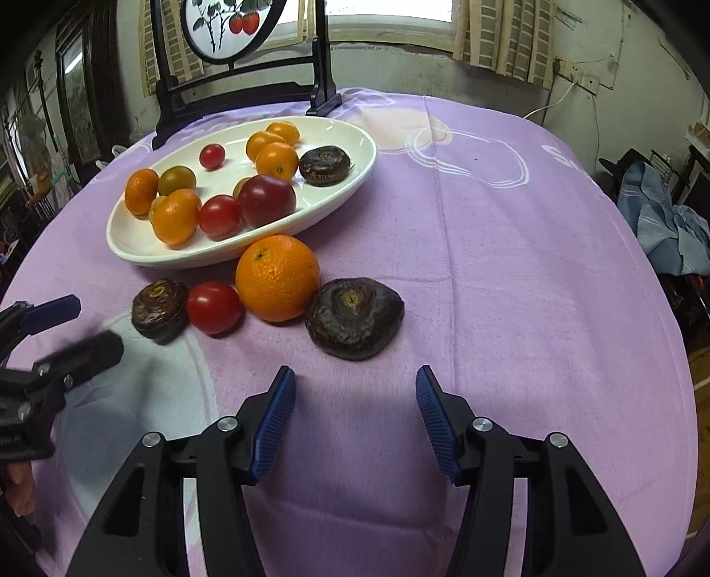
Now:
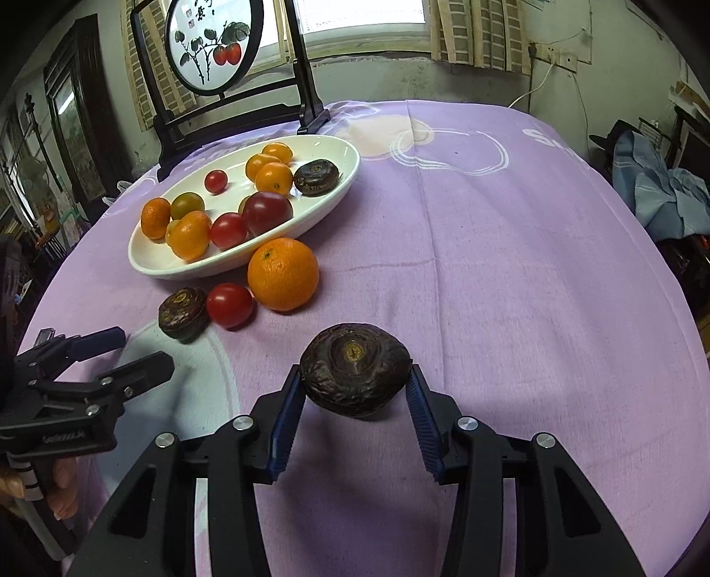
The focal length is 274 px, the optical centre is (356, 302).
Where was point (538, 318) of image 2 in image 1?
[553, 358]
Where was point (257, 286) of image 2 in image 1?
[245, 291]
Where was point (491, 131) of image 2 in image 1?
[511, 141]
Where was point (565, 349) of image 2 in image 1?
[575, 393]
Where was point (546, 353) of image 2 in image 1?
[557, 397]
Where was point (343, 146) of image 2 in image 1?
[358, 135]
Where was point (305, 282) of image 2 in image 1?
[301, 292]
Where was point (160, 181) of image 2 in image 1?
[154, 149]
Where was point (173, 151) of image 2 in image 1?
[172, 119]
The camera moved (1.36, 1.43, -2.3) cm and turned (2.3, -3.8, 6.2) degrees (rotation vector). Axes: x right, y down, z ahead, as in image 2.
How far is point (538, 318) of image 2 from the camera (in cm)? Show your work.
Same point in image 1: (553, 358)
Lens distortion: too large to triangulate
Depth by eye ≈ 13.8 cm
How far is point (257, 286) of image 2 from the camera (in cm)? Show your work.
Same point in image 1: (245, 291)
Lens distortion: small
With the camera's turn undone = (245, 291) rotated by (-2.3, 3.8, -6.2) degrees = (266, 313)
Shift in y = 313 - 286 = 27 px
Pixels from centre = 313 - 302 = 11 px
Depth = (focal length * move down - pixels from centre * move ahead) / shift = (274 * 1.43 - 11 * (-2.3)) / 27 = (391.82 - (-25.3)) / 27 = 417.12 / 27 = 15.4 cm
